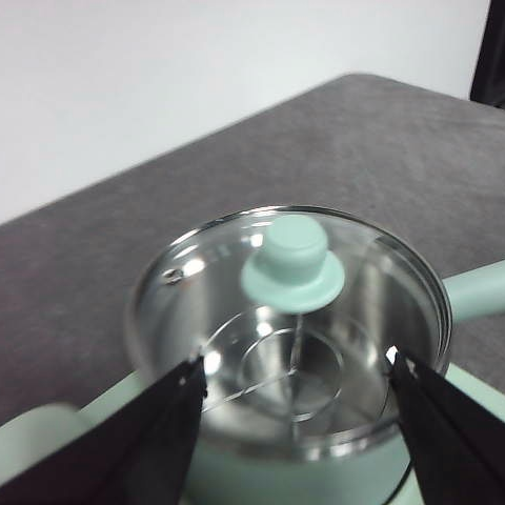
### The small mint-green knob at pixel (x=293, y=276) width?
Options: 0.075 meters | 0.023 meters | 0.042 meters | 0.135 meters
0.042 meters

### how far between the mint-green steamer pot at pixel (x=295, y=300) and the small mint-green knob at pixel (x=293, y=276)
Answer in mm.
11 millimeters

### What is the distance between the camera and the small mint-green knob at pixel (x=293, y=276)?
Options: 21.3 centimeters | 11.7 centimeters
21.3 centimeters

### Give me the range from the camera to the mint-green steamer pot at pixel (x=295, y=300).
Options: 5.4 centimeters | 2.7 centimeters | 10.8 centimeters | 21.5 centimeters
21.5 centimeters

